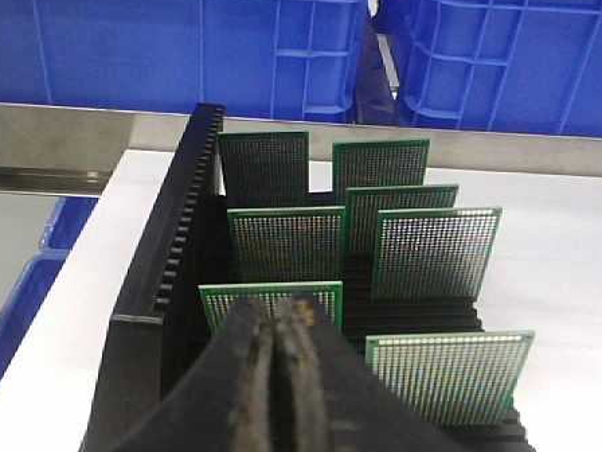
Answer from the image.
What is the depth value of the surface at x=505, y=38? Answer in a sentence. The camera sees the surface at x=505, y=38 at a depth of 0.555 metres.
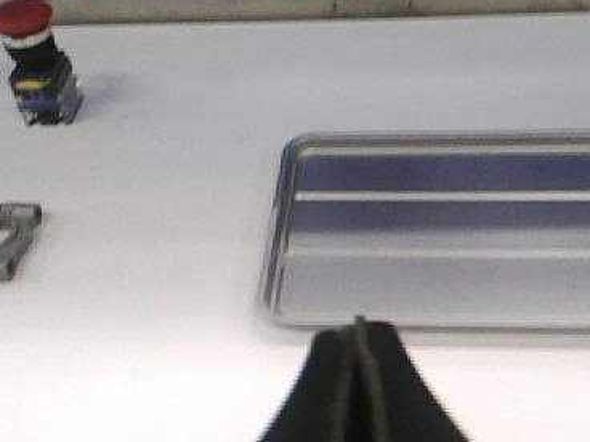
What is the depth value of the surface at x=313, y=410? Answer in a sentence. The camera sees the surface at x=313, y=410 at a depth of 0.090 metres.
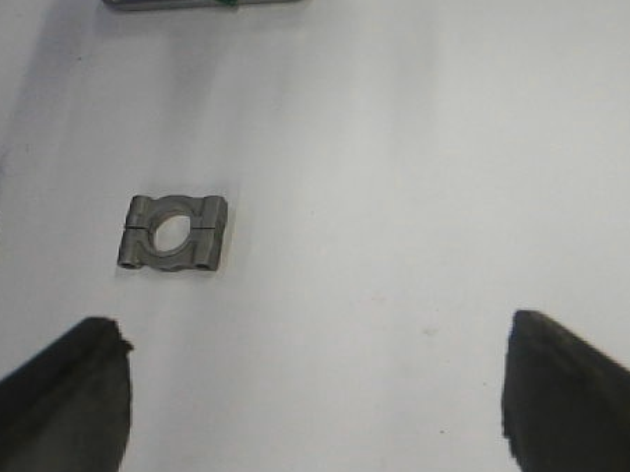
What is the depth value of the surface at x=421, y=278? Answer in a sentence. The camera sees the surface at x=421, y=278 at a depth of 0.321 metres.
